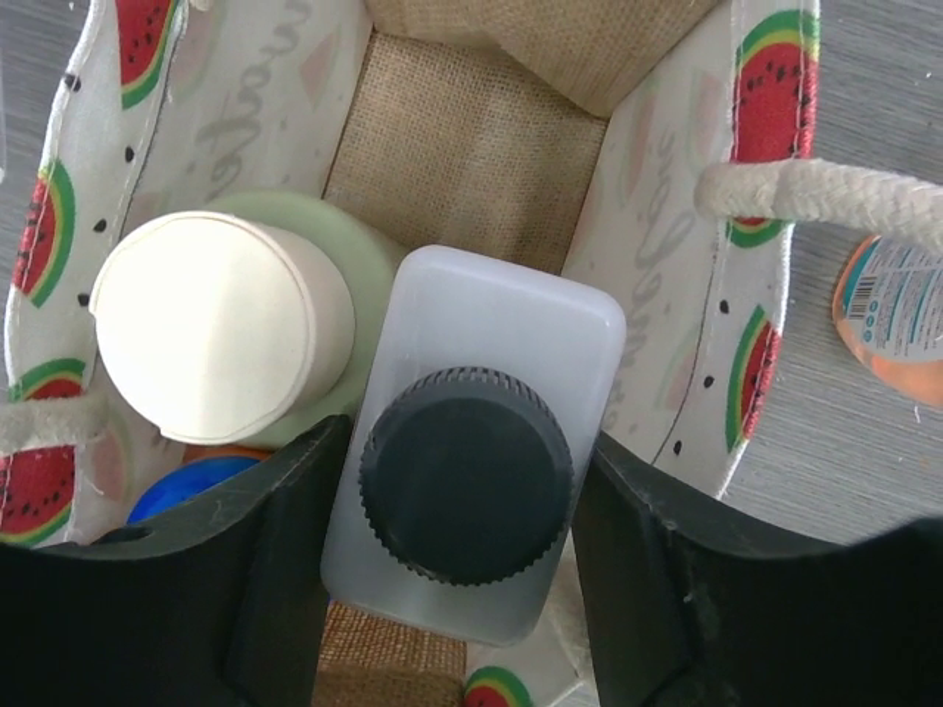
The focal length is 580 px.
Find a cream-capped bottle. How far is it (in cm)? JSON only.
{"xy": [223, 343], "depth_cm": 11.3}
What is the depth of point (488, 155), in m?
0.26
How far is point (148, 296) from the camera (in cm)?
11.3
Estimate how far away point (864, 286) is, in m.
0.24
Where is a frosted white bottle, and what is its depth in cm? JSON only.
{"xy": [494, 315], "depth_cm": 10.4}
